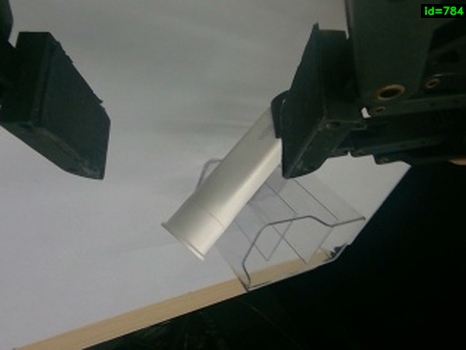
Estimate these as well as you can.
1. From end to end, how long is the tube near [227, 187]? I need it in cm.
6.8
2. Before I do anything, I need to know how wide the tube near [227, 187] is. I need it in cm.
2.3
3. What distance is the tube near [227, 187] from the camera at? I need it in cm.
15.2
